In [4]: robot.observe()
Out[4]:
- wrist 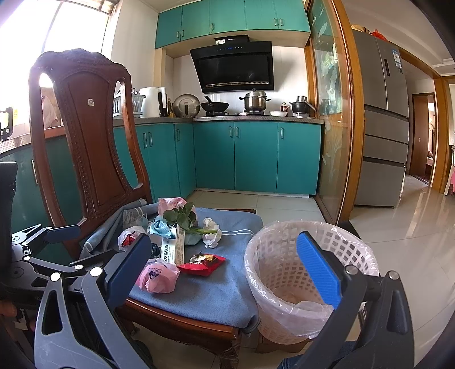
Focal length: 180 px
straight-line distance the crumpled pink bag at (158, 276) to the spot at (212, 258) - 11.6 centimetres
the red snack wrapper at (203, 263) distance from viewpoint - 30.7 centimetres
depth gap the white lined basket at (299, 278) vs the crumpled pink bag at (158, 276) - 13.4 centimetres
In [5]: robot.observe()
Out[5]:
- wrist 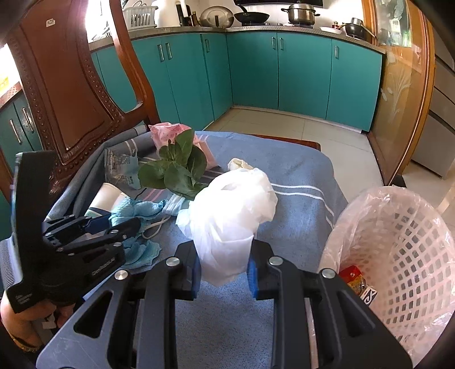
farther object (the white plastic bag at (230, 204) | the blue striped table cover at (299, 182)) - The blue striped table cover
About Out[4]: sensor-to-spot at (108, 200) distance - 42.9 centimetres
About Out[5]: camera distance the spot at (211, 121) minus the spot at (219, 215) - 118.3 centimetres
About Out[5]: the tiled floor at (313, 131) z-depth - 117.3 centimetres
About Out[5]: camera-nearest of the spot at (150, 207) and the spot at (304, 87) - The spot at (150, 207)
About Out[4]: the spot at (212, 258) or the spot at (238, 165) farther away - The spot at (238, 165)
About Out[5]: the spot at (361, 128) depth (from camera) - 108.6 centimetres
